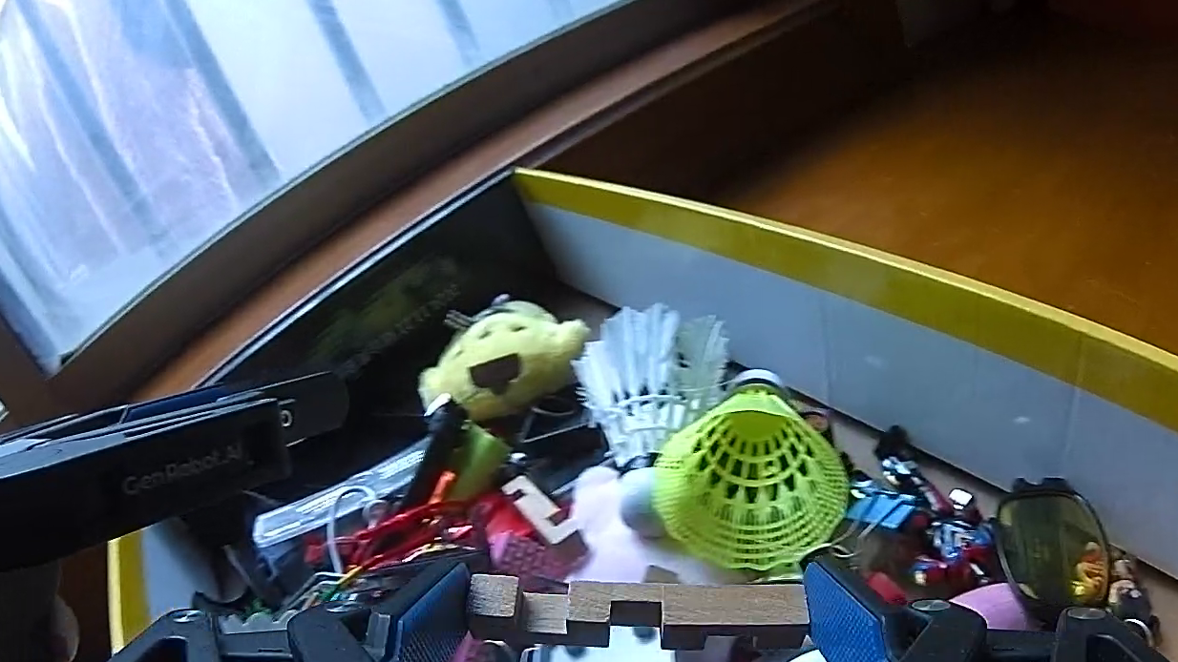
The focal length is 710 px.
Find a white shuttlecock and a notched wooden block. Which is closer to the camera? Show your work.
White shuttlecock: at (653, 366), depth ≈ 26.7 cm
Notched wooden block: at (639, 613), depth ≈ 13.5 cm
Compare the depths: 13.5 < 26.7
Closer to the camera: notched wooden block
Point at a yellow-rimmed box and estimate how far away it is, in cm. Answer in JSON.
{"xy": [958, 309], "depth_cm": 22.3}
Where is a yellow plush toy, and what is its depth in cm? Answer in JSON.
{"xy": [500, 362], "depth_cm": 36.4}
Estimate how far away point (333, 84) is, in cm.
55.4
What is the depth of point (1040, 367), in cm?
20.7
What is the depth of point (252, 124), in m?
0.524
